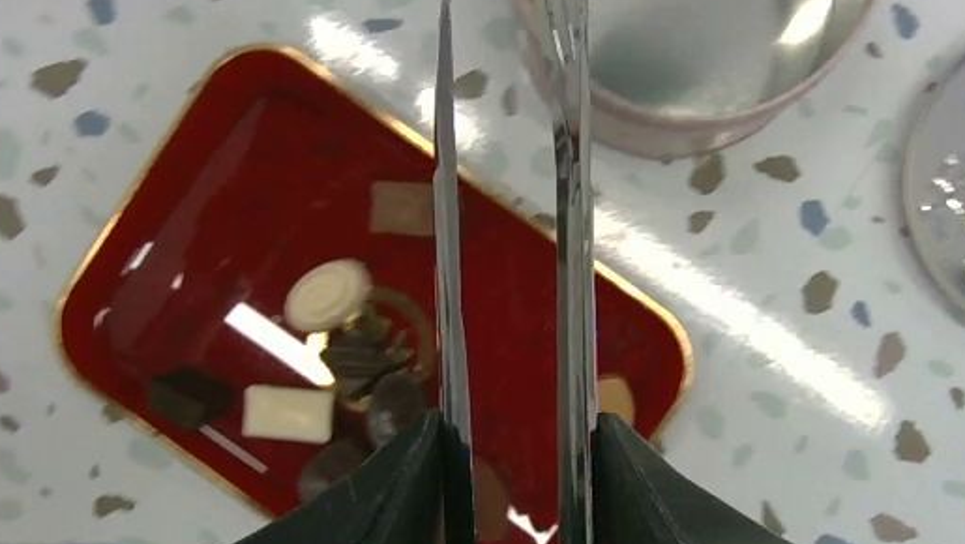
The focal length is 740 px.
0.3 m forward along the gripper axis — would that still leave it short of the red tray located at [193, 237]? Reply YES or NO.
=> NO
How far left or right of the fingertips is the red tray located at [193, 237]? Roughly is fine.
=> From here, 6 in left.
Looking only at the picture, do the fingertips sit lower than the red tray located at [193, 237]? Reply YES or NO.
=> YES.
